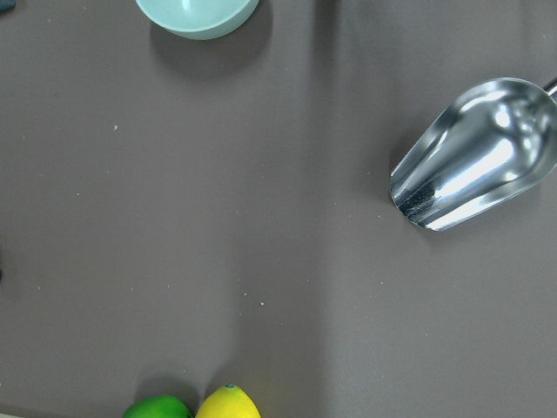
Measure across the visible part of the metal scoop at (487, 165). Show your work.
Actual size ≈ 9.7 cm
Opposite edges: (454, 100), (505, 201)
Size in the image = √((505 − 454)² + (201 − 100)²) = 113 px
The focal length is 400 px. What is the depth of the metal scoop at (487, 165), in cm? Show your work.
Depth = focal length × actual size / size in the image = 400 × 9.7 / 113 = 34.3 cm
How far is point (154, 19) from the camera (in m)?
0.38
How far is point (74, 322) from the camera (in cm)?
43.5
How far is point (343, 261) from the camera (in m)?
0.39
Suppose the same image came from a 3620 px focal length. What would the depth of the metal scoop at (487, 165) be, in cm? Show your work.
Depth = focal length × actual size / size in the image = 3620 × 9.7 / 113 = 310.7 cm
